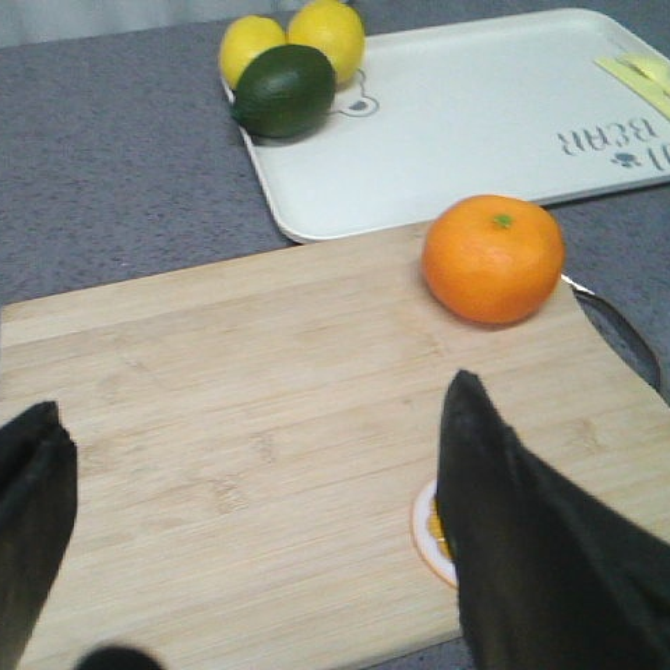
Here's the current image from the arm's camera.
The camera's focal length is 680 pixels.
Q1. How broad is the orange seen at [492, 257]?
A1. About 73 millimetres.

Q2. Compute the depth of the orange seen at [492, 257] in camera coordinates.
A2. About 367 millimetres.

